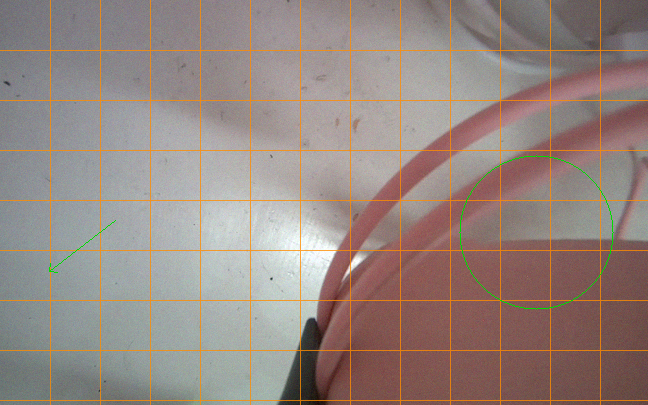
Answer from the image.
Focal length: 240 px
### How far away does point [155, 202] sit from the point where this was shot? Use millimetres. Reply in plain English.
Its depth is about 163 mm.

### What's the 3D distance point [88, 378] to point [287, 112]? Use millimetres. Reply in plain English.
~259 mm

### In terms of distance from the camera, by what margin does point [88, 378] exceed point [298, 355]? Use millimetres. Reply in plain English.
129 mm, approximately.

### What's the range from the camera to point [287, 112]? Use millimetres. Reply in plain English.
Roughly 154 mm.

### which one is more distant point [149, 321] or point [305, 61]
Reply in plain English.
Point [149, 321] lies farther out.

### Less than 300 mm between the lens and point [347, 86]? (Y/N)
Y

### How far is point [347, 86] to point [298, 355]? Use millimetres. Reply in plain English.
About 137 mm.

